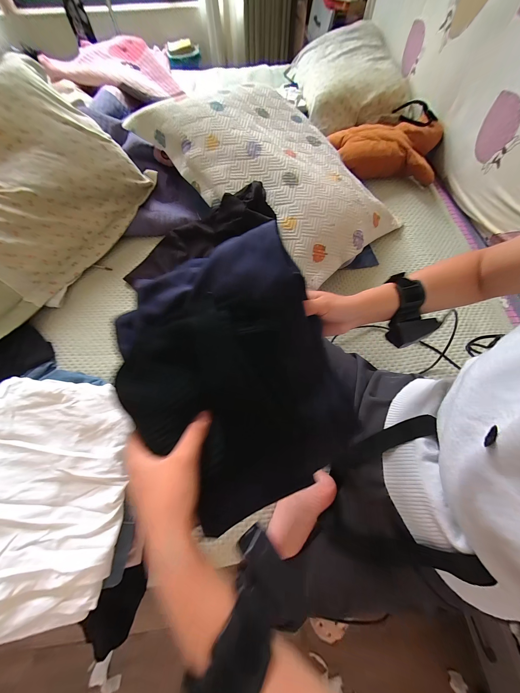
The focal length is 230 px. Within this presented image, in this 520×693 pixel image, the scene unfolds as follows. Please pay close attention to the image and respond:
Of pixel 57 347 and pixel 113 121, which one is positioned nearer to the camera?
pixel 57 347

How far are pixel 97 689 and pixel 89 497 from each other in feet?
2.820

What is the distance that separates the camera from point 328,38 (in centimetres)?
103.8

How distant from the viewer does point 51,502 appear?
324 millimetres

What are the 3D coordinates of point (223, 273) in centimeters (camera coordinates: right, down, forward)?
(-4.0, -8.0, 24.6)

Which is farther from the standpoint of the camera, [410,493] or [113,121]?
[113,121]

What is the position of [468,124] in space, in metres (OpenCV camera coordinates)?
(0.703, -0.747, 0.765)

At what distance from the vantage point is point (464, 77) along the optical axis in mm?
734

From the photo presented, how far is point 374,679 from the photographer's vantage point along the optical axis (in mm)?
653

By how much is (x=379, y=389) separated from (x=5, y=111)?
0.998 metres

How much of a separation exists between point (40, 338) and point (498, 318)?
1155 mm

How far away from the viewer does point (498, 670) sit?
538mm

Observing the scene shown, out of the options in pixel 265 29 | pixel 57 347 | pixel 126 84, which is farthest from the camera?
pixel 265 29

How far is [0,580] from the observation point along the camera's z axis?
279mm

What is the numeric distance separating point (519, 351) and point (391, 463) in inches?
8.67

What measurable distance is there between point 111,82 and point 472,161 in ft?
4.312

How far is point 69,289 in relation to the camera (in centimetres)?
61.8

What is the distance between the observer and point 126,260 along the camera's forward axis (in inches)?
26.21

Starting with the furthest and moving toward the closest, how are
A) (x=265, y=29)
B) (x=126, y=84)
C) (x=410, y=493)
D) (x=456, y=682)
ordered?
(x=265, y=29)
(x=126, y=84)
(x=456, y=682)
(x=410, y=493)

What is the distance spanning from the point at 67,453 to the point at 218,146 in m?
0.731

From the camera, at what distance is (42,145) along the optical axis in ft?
1.759

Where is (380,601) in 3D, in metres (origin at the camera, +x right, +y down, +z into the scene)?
(0.182, 0.384, 0.342)

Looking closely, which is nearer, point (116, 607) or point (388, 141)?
point (116, 607)
